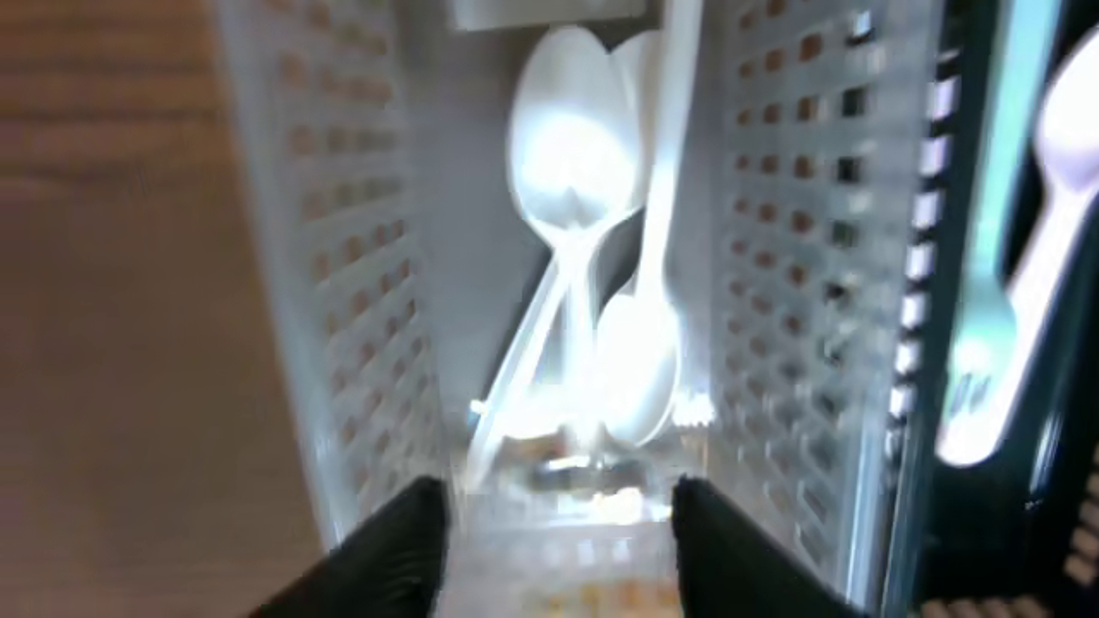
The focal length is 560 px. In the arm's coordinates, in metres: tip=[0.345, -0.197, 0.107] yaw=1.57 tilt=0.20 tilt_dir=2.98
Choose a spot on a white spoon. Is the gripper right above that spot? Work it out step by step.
White spoon: pixel (1067, 139)
Where the gripper would land: (541, 322)
Offset right in the picture ≈ 0.165 m
Offset up in the picture ≈ 0.065 m
Picture right, in the arm's axes = (cos(yaw), sin(yaw)) = (cos(1.57), sin(1.57)) = (0.001, 1.000)
Picture up, in the arm's axes = (-sin(yaw), cos(yaw)) = (-1.000, 0.001)
Move = offset right · picture right + offset up · picture up = 0.165 · (0.001, 1.000) + 0.065 · (-1.000, 0.001) = (-0.065, 0.165) m
Goal = tip + move = (0.345, -0.197) + (-0.065, 0.165) = (0.280, -0.032) m
Length of the move = √((-0.065)² + 0.165²) = 0.177 m
Lined up (within 0.02 m)? 0.177 ≥ 0.02, so no
